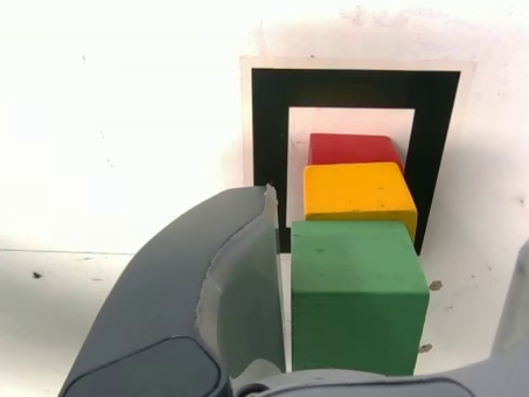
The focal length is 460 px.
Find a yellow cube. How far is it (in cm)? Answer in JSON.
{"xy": [341, 192], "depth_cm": 17.5}
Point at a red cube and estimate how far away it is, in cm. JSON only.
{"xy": [328, 147], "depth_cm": 21.6}
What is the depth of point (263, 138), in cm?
23.2
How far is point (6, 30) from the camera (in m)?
0.208
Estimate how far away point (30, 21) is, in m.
0.205
